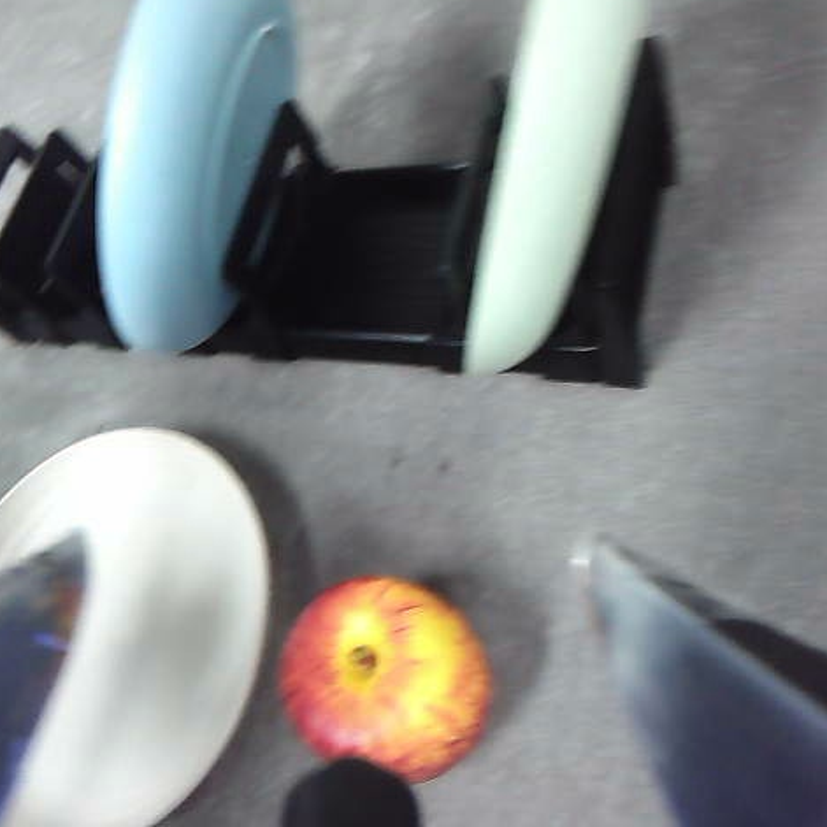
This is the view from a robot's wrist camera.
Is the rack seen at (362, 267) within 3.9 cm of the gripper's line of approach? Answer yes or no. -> yes
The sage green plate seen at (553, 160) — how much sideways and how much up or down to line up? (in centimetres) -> right 5.7 and up 5.6
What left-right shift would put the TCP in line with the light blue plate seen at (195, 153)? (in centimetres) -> left 5.3
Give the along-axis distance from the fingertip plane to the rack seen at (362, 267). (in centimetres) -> 31.1
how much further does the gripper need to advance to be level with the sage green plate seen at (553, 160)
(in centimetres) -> 10.4
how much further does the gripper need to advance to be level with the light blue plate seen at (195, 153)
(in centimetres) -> 19.6
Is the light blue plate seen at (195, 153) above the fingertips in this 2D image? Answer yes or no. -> yes
